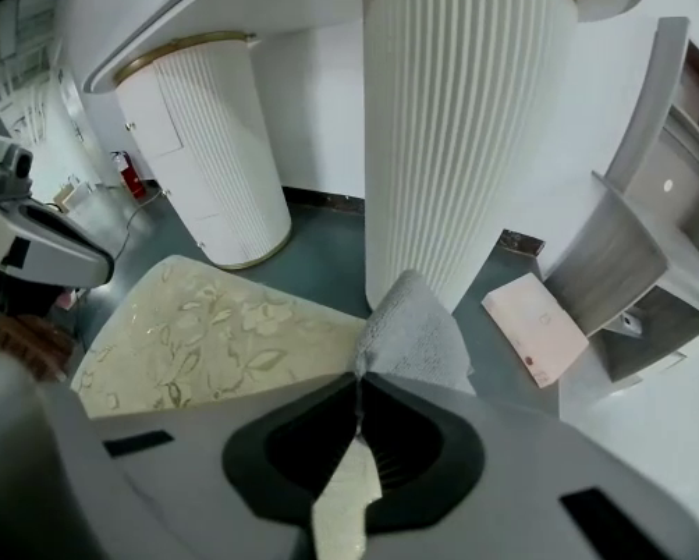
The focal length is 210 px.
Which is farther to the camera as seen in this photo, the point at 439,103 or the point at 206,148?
the point at 206,148

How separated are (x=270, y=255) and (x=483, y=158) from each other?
801 mm

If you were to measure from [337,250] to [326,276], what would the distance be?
0.14m

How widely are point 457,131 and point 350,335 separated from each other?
0.24 m

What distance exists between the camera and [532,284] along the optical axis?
24.07 inches

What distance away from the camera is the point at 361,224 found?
94.4cm

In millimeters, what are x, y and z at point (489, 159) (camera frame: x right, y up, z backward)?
(168, 144, -201)

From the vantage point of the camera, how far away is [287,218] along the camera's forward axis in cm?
87.0

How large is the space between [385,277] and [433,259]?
5.46 inches

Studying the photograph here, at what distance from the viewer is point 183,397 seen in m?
0.12

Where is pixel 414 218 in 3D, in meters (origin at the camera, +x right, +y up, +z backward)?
(0.103, 0.098, -0.317)

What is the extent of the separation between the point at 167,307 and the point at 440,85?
1.182 ft

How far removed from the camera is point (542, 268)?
0.79 m

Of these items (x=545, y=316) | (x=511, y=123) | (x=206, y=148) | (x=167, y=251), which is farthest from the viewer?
(x=167, y=251)

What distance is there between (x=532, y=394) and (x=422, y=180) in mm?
662

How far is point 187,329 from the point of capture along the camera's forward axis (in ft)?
0.51

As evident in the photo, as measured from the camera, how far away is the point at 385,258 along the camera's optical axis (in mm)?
437

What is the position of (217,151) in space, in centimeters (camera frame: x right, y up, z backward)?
(-36.9, 35.1, -47.2)

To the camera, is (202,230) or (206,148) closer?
(206,148)

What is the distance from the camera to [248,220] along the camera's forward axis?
677 millimetres

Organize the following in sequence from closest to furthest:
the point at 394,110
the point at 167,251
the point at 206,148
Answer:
the point at 394,110 < the point at 206,148 < the point at 167,251

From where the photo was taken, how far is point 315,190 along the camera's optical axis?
3.196 feet

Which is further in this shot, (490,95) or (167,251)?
(167,251)
